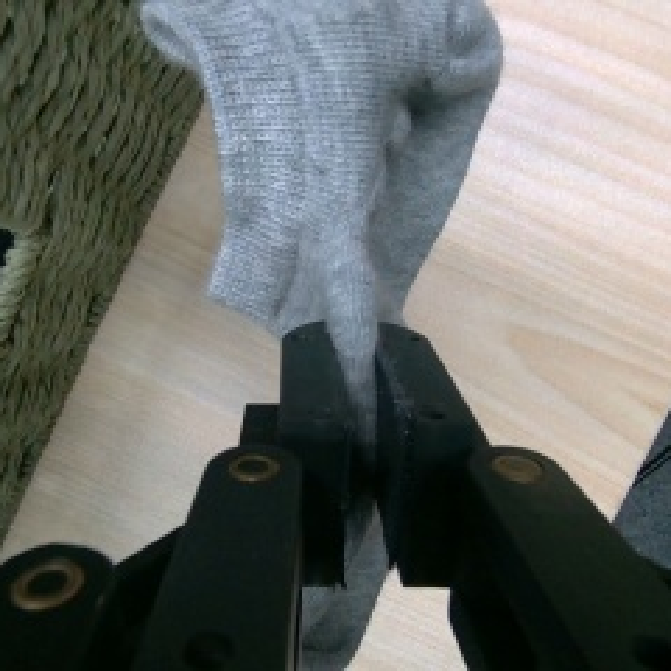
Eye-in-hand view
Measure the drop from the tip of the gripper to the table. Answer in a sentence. The fingertips are 3.5 inches off the table.
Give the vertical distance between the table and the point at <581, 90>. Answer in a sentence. The point at <581, 90> is 0.0 inches above the table.
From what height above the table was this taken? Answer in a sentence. The camera is 7.9 inches above the table.
